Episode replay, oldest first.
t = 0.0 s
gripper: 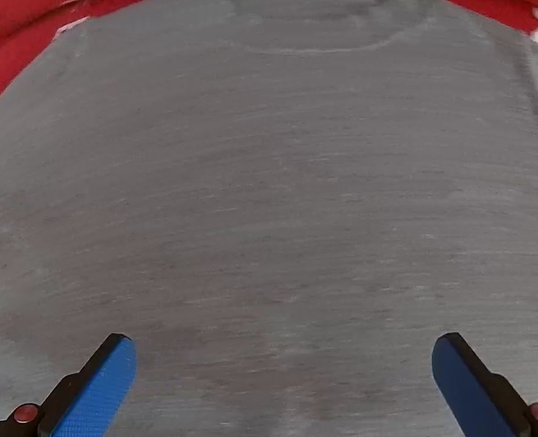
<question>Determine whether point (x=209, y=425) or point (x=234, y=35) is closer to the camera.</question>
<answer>point (x=209, y=425)</answer>
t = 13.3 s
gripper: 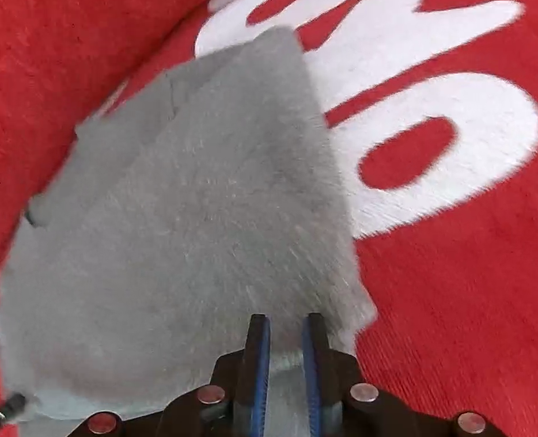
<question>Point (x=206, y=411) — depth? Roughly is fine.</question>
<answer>7 centimetres</answer>
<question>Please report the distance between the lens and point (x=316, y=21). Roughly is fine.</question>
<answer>18 centimetres</answer>
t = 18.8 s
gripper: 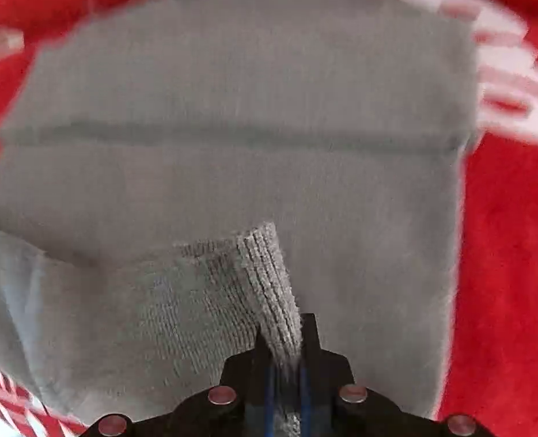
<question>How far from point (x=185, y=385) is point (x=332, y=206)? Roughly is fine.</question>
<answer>12 centimetres</answer>
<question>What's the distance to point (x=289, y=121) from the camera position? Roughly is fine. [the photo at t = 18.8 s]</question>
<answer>21 centimetres</answer>
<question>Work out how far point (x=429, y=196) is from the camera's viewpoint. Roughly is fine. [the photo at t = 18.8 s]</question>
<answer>18 centimetres</answer>
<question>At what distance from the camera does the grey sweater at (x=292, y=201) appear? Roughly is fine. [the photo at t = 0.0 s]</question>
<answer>19 centimetres</answer>
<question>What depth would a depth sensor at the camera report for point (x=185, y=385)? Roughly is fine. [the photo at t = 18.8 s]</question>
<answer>14 centimetres</answer>
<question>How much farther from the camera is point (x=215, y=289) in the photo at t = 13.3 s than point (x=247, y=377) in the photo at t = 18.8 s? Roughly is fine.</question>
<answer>8 centimetres</answer>
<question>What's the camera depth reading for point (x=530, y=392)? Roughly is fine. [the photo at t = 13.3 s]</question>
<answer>10 centimetres</answer>
